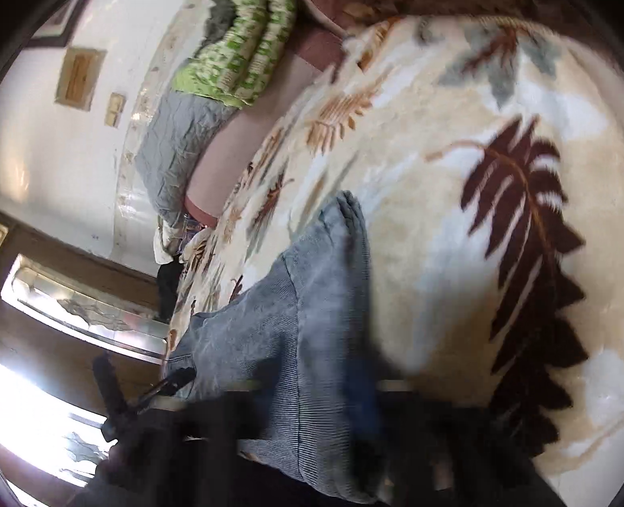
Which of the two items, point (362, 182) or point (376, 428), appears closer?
point (376, 428)

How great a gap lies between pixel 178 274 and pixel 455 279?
1221mm

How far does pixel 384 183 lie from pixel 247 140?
0.627 meters

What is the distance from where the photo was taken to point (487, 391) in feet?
0.208

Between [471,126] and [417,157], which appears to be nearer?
[471,126]

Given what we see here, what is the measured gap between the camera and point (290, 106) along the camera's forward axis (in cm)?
57.6

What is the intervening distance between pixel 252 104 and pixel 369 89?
416mm

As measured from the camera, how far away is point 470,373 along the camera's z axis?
72 millimetres

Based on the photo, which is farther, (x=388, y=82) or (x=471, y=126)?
(x=388, y=82)

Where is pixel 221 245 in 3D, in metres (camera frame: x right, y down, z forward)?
(-0.228, -0.022, 0.590)

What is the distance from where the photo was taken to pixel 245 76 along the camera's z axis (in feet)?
1.534

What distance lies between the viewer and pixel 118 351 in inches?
41.19

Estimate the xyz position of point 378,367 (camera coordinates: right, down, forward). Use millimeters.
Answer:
(33, 55, 109)

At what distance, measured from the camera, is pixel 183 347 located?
0.431 meters

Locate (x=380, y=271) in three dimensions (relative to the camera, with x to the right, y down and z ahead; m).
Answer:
(0.038, 0.010, 0.132)

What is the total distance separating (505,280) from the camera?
7.4 centimetres

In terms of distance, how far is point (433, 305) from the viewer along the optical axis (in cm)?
9.8

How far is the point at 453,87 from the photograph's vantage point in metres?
0.128

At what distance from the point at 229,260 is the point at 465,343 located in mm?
446

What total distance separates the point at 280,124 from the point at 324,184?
43.9 centimetres

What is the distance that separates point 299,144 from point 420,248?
31.0 cm

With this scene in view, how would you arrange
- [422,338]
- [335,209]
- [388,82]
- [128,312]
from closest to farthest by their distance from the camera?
[422,338] → [335,209] → [388,82] → [128,312]

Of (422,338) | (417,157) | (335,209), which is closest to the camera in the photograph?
(422,338)
